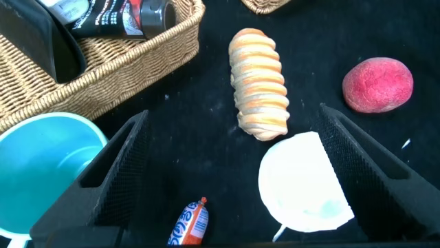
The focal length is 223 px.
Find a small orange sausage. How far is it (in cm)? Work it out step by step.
Pixel: (190, 224)
Opposite edges: (179, 218), (206, 228)
Size in pixels = sqrt((206 - 179)^2 + (228 - 218)^2) = 29 px
Real size ≈ 2.7 cm
Distance from the camera = focal length * real size / size in pixels = 223 * 2.7 / 29 = 20.8 cm
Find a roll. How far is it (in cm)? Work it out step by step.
Pixel: (259, 82)
Opposite edges: (234, 88), (284, 79)
Size in pixels = sqrt((284 - 234)^2 + (88 - 79)^2) = 51 px
Real size ≈ 5.9 cm
Distance from the camera = focal length * real size / size in pixels = 223 * 5.9 / 51 = 25.8 cm
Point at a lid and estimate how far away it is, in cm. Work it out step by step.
Pixel: (302, 182)
Opposite edges: (289, 138), (314, 231)
Size in pixels = sqrt((314 - 289)^2 + (231 - 138)^2) = 96 px
Real size ≈ 10.2 cm
Distance from the camera = focal length * real size / size in pixels = 223 * 10.2 / 96 = 23.7 cm
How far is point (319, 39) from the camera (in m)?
0.333
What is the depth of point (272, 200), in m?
0.235
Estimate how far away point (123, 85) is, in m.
0.240
